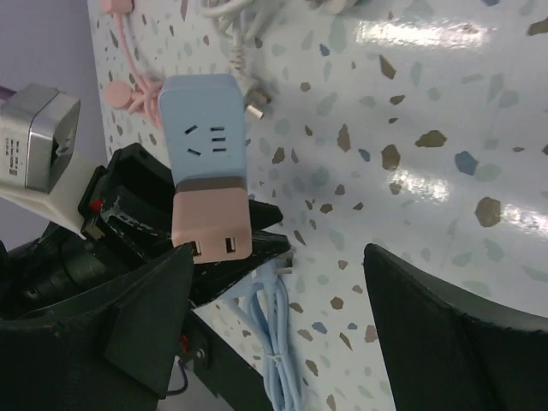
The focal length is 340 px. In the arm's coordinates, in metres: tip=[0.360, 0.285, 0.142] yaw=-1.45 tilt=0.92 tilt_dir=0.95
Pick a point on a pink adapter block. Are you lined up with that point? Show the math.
Pink adapter block: pixel (211, 221)
Spot straight below the gripper: (406, 196)
Error right in the image ≈ -0.043 m
Error up in the image ≈ 0.005 m, after correcting for the viewing angle (in raw pixels, the point is below the landing spot)
Image right, in the arm's axes = (cos(yaw), sin(yaw)) = (cos(-1.45), sin(-1.45)) = (0.121, -0.993)
Image up, in the arm's axes = (-sin(yaw), cos(yaw)) = (0.993, 0.121)
Move = error right · image right + error up · image up = -0.043 · (0.121, -0.993) + 0.005 · (0.993, 0.121) = (0.000, 0.043) m
Target = tip + move = (0.360, 0.285) + (0.000, 0.043) = (0.360, 0.328) m
Length of the move = √(0.000² + 0.043²) = 0.043 m
Lined up (within 0.02 m)? 0.043 ≥ 0.02, so no
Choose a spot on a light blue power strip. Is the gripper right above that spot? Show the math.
Light blue power strip: pixel (204, 128)
Spot straight below the gripper: (406, 196)
Error right in the image ≈ -0.062 m
Error up in the image ≈ 0.051 m
Image right, in the arm's axes = (cos(yaw), sin(yaw)) = (cos(-1.45), sin(-1.45)) = (0.121, -0.993)
Image up, in the arm's axes = (-sin(yaw), cos(yaw)) = (0.993, 0.121)
Move = error right · image right + error up · image up = -0.062 · (0.121, -0.993) + 0.051 · (0.993, 0.121) = (0.043, 0.068) m
Target = tip + move = (0.360, 0.285) + (0.043, 0.068) = (0.403, 0.353) m
Length of the move = √(0.043² + 0.068²) = 0.080 m
Lined up (within 0.02 m)? 0.080 ≥ 0.02, so no
